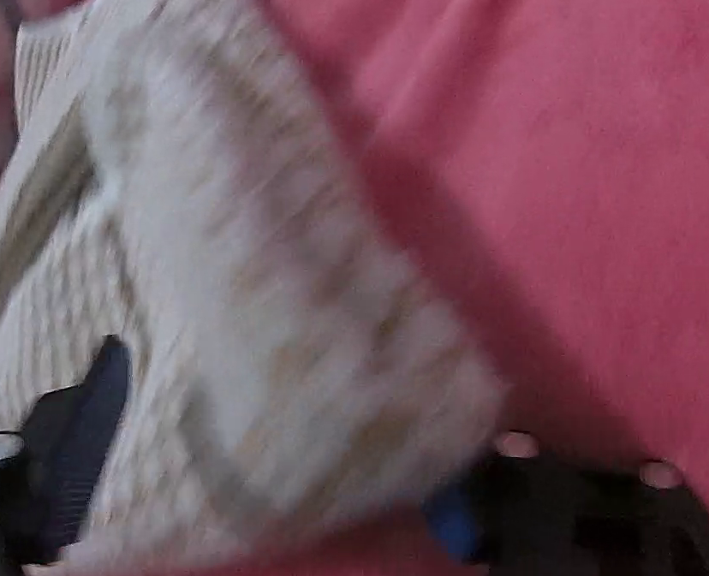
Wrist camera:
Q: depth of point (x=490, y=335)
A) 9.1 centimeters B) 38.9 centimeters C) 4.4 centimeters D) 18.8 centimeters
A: A
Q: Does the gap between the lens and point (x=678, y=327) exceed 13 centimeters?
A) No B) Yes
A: A
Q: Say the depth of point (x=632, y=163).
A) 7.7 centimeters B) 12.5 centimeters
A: A
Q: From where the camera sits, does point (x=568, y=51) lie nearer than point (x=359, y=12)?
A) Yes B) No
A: A
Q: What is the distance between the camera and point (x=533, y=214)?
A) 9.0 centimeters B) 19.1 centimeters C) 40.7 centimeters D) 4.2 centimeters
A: A
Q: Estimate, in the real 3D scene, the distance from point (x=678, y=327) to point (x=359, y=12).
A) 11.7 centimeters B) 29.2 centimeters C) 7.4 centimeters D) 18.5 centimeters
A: A
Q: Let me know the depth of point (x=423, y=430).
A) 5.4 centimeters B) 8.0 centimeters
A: B
